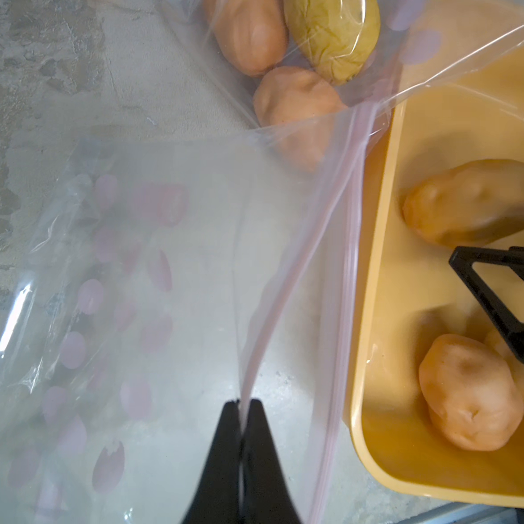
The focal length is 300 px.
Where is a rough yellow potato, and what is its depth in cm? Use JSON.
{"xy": [332, 17], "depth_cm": 19.8}
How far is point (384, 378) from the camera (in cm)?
28.3
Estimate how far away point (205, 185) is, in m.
0.264
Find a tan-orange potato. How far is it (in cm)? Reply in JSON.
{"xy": [293, 95], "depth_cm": 22.2}
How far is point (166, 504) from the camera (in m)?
0.250
